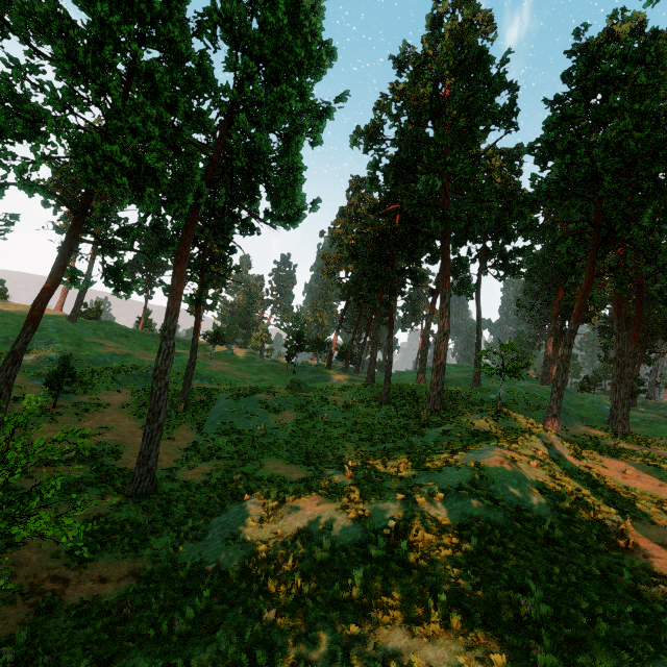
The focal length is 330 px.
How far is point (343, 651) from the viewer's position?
6.02 meters

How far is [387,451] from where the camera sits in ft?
59.2

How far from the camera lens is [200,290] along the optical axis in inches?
1069

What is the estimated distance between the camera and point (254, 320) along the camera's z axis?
7950cm

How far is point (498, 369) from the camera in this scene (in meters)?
24.9

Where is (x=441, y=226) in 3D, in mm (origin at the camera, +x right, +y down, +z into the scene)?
(8632, -8548, 26688)

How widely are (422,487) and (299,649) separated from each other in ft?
21.7

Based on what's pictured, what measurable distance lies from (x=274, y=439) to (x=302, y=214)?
13.9 metres

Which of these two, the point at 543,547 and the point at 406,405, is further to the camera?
the point at 406,405

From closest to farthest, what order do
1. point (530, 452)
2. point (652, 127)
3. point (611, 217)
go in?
point (530, 452) < point (652, 127) < point (611, 217)

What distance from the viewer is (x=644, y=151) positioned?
1914 centimetres

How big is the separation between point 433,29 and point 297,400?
40527 mm

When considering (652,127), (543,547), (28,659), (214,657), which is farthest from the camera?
(652,127)

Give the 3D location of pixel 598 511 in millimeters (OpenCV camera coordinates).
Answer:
(8264, 5536, 10391)

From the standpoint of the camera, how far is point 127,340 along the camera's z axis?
45375mm

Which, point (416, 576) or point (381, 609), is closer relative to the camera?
point (381, 609)

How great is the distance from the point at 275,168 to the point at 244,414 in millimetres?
16506

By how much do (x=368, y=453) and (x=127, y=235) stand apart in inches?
664

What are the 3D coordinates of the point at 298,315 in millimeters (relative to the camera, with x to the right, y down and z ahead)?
(-7197, -3760, 68750)

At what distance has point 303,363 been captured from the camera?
2413 inches

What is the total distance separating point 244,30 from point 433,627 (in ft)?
69.2

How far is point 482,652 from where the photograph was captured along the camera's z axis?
5.65 m

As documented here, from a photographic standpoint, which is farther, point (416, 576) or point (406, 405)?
point (406, 405)
